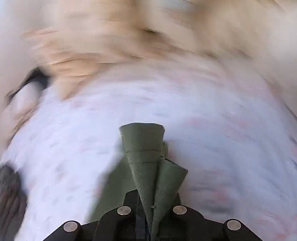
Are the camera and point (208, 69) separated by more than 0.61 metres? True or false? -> False.
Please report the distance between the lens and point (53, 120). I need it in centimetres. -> Approximately 57.6 centimetres.
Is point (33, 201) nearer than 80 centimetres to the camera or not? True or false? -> True.
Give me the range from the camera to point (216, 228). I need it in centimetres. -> That's 6.5 centimetres.
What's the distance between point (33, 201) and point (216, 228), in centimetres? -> Approximately 55.4 centimetres.
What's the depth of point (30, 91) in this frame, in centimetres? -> It's about 97.3 centimetres away.
